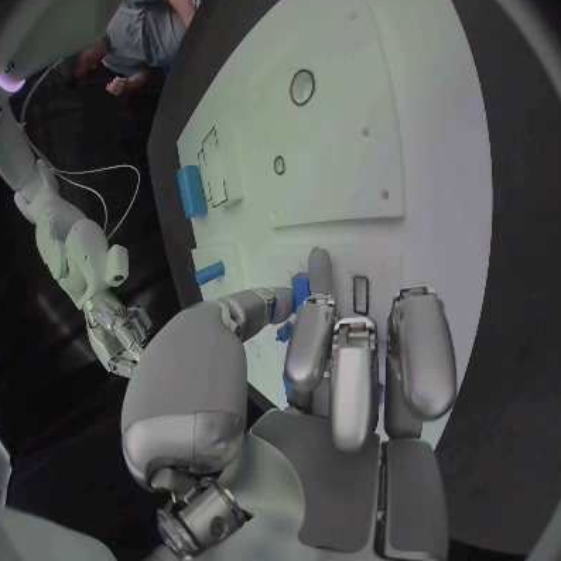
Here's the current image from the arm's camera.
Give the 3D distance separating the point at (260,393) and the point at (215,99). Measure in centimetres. Approximately 37 cm.
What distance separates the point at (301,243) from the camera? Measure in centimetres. The depth is 16 cm.
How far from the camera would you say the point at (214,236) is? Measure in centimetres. About 27 cm from the camera.
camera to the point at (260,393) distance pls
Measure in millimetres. I'd estimate 332 mm.
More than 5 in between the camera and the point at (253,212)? yes
